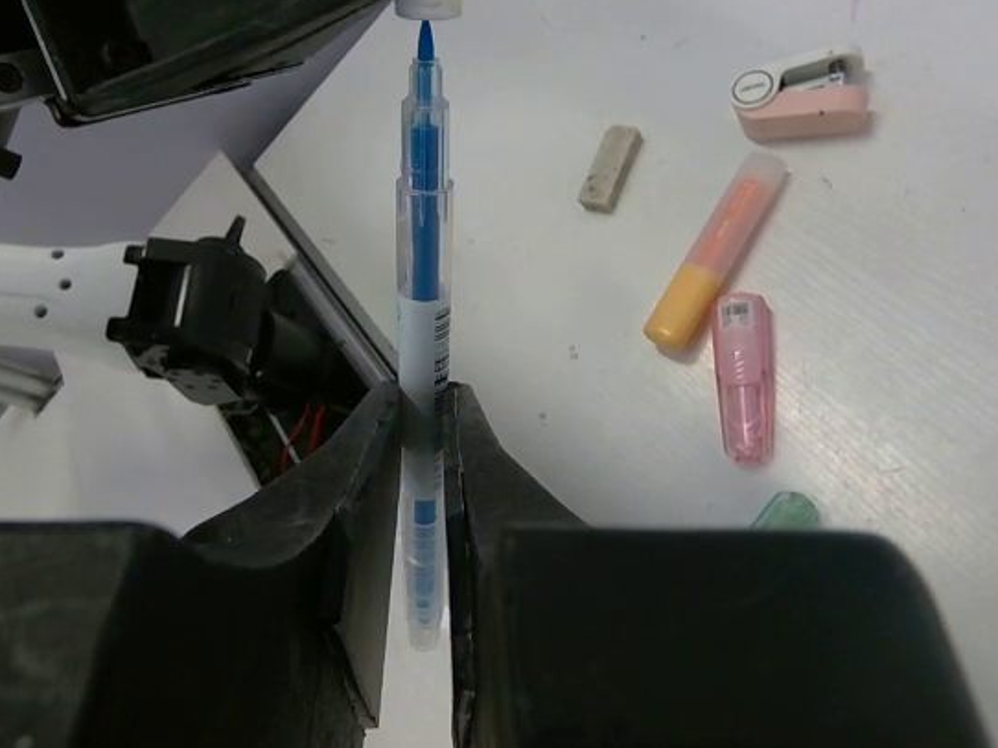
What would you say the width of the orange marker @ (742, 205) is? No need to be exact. 2 centimeters
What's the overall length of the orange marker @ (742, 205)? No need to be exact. 12 centimeters
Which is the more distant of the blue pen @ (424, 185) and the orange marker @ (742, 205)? the orange marker
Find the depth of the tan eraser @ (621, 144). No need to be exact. 44 centimeters
